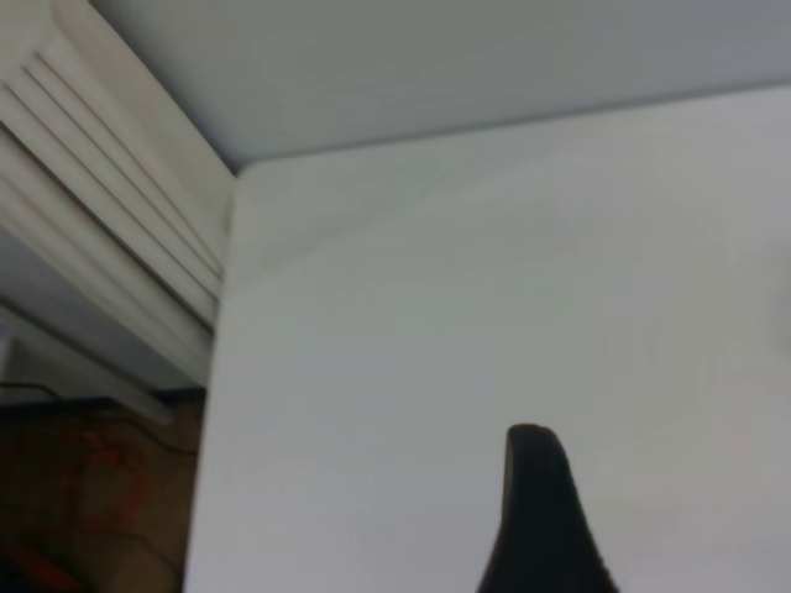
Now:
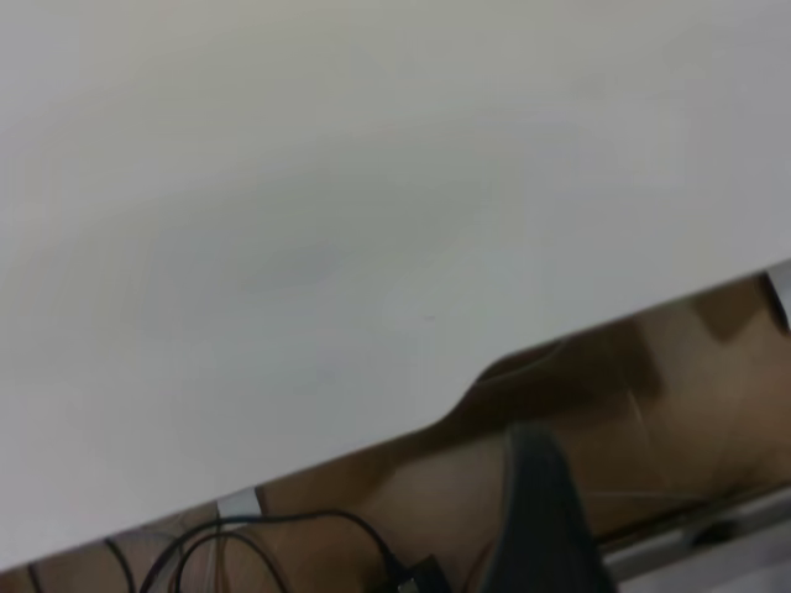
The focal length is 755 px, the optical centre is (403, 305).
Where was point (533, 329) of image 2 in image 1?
out of view
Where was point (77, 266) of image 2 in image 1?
[437, 563]
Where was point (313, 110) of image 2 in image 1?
[630, 489]
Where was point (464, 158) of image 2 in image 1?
[748, 563]
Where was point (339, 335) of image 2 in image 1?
out of view
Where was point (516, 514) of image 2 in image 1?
on the gripper
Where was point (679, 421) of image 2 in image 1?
out of view
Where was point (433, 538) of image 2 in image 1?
out of view
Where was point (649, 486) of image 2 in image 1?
out of view
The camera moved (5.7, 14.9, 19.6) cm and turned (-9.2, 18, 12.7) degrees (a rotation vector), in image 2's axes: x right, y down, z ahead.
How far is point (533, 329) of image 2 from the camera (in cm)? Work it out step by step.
In image 1: out of view, so can't triangulate
Depth: about 45.4 cm
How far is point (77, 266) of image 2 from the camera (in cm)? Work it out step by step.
In image 1: (437, 563)
Lens distortion: small
With the camera's turn undone = (437, 563) rotated by (9.2, -18, -12.7) degrees = (243, 451)
Parallax in y = 451 - 266 = 185 px
Pixels from centre = 451 - 305 = 146 px
Depth = (focal length * move down - pixels from centre * move ahead) / parallax = (755 * 14.9 - 146 * 19.6) / 185 = (11249.5 - 2861.6) / 185 = 8387.9 / 185 = 45.3 cm
